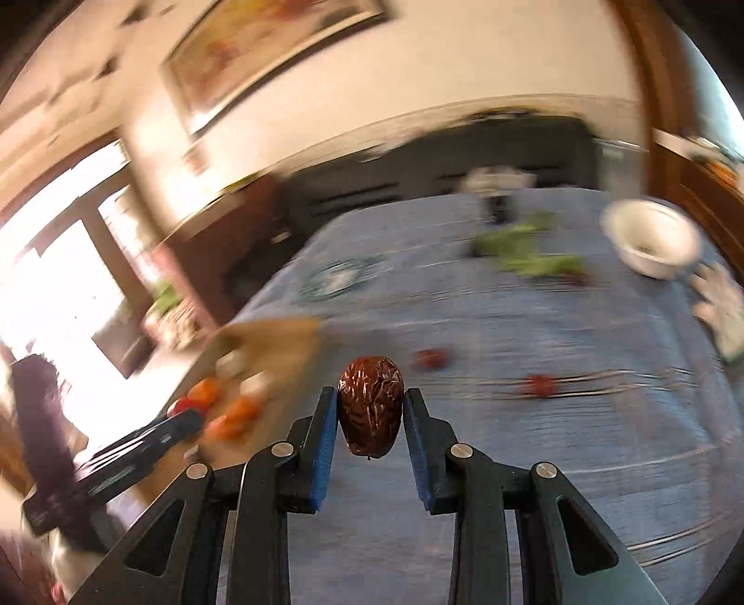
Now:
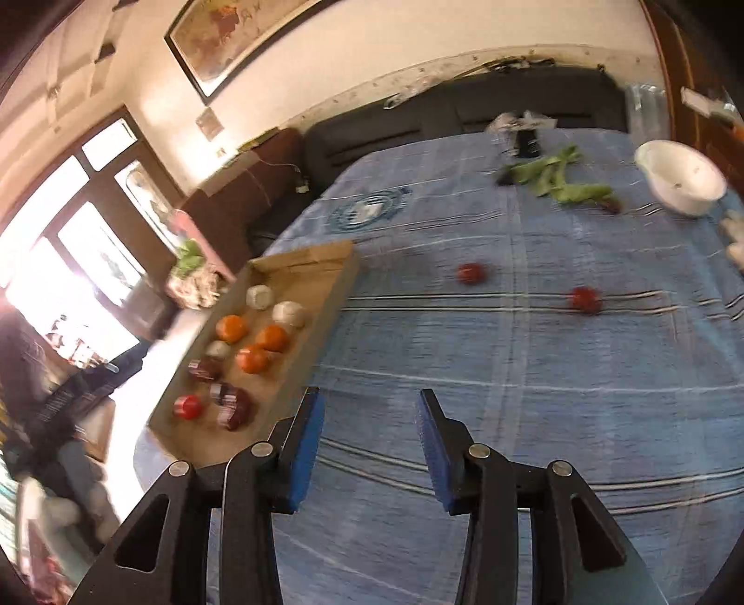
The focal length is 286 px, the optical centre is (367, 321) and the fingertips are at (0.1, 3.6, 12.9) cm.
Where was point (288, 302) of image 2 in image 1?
[258, 375]
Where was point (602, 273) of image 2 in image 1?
[560, 355]
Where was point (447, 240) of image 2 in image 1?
[411, 322]
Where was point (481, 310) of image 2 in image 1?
[438, 398]
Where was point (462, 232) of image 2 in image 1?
[427, 312]
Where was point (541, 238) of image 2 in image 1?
[502, 319]
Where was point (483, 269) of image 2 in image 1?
[443, 354]
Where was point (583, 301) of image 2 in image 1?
[537, 386]
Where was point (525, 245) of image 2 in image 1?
[486, 328]
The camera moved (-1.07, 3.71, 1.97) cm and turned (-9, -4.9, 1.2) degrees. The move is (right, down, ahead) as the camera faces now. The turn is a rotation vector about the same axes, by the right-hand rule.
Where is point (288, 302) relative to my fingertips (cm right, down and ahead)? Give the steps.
Match in image 1: (258, 375)
Lens distortion: too large to triangulate
Depth ≈ 31.1 cm
Right of the camera ≈ -8.9 cm
Down from the camera ≈ -2.1 cm
From the fingertips = (right, down, depth) - fingertips = (-8.9, -2.1, 31.1) - (0.1, 3.6, 12.9) = (-9.0, -5.7, 18.2) cm
Would closing now pinch that exact spot? no
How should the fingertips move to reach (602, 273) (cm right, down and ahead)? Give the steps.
Match in image 1: (560, 355)
Lens distortion: too large to triangulate
Depth ≈ 18.7 cm
Right of the camera ≈ 20.8 cm
Down from the camera ≈ -4.3 cm
From the fingertips = (right, down, depth) - fingertips = (20.8, -4.3, 18.7) - (0.1, 3.6, 12.9) = (20.7, -7.9, 5.8) cm
Would closing now pinch that exact spot? no
